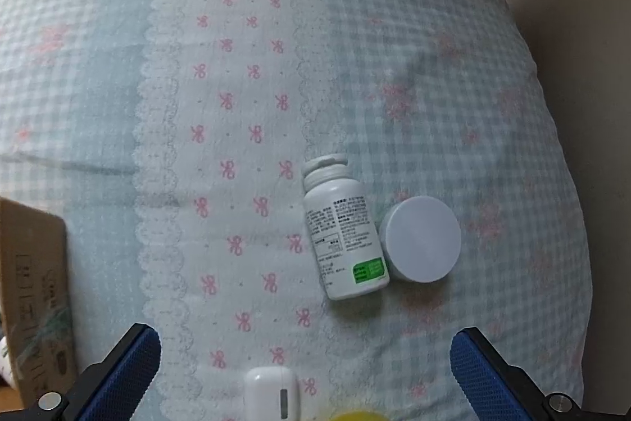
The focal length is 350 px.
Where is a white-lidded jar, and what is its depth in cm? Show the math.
Pixel: (421, 239)
Edges: (408, 198), (436, 281)
Size in pixels = sqrt((436 - 408)**2 + (281 - 198)**2) = 88 px
Real size ~ 6.9 cm
Distance from the camera = focal length * real size / size in pixels = 350 * 6.9 / 88 = 27.4 cm
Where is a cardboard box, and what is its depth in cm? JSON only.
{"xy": [32, 303], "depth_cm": 17.2}
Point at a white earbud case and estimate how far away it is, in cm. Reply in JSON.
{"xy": [272, 399], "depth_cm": 24.5}
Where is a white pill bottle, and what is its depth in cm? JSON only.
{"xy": [344, 232], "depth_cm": 24.2}
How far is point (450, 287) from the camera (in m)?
0.300
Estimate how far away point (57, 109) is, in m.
0.237
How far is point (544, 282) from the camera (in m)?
0.327
